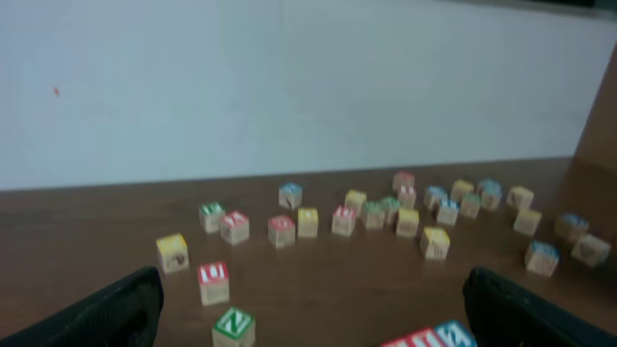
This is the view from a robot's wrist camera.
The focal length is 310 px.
Distance from the jaw tips to the blue-faced cube at pixel (290, 191) along the approach axis in m? No need to be exact. The approach-axis offset between the TCP and the blue-faced cube at pixel (290, 191) is 0.39 m.
For alignment with the blue-faced cube at pixel (290, 191), would you move the gripper left or right? The blue-faced cube at pixel (290, 191) lies to the gripper's left.
How far away along the pointing direction is the block at pixel (234, 327) from the gripper fingertips in m? No need to be exact. Moving straight along its axis, the tool tip reaches the level of the block at pixel (234, 327) after 0.12 m.
Where do I need to move, side to side and up and down, to be pointing at the block at pixel (234, 327) in m? No need to be exact. Aiming the tool tip at the block at pixel (234, 327) without moving forward requires 0.07 m to the left and 0.18 m down.
